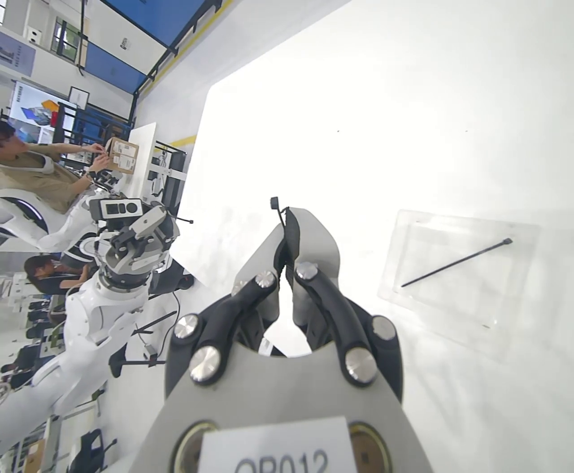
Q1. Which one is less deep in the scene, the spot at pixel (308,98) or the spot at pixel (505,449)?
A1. the spot at pixel (505,449)

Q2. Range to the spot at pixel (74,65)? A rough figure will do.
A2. roughly 3187 millimetres

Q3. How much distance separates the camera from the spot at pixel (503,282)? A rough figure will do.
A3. roughly 180 millimetres

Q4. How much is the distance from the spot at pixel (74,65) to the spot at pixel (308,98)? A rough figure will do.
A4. roughly 5183 millimetres

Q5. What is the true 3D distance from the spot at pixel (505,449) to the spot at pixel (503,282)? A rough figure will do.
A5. roughly 136 millimetres

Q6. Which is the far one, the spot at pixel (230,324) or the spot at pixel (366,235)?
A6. the spot at pixel (366,235)

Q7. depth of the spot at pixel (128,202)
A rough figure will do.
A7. roughly 346 millimetres

